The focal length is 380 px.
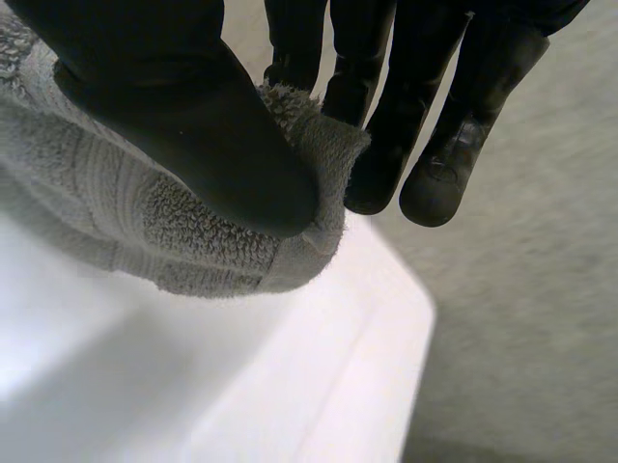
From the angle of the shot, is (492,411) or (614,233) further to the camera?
(492,411)

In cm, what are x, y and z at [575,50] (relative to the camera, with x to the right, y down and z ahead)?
(39.2, -25.8, 54.6)

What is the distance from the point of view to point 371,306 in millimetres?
639

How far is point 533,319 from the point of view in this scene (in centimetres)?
71.5

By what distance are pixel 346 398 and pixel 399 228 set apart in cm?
37.4

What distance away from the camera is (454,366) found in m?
0.823

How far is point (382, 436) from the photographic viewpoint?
0.496 meters

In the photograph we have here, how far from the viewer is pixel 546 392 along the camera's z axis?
30.00 inches

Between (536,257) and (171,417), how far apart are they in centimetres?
63.9

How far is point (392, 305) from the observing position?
2.274ft

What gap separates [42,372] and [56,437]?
0.047m

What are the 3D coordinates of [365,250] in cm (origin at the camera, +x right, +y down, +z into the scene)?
(11.7, 4.3, 74.9)

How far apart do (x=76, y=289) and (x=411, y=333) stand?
21.57 inches

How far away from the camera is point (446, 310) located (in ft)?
2.561

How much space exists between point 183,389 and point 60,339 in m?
0.113

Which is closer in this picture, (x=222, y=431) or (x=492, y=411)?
(x=222, y=431)

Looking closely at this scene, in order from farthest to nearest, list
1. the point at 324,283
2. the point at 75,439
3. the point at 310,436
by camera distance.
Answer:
the point at 324,283 → the point at 310,436 → the point at 75,439

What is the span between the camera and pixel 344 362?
1.692 feet

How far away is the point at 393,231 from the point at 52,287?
594 millimetres

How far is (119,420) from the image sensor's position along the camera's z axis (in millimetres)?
299

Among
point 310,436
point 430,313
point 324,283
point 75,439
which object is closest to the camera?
point 75,439

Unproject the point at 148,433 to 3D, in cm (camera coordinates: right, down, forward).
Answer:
(-12.8, 16.8, 30.7)

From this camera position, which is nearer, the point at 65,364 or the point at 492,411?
the point at 65,364
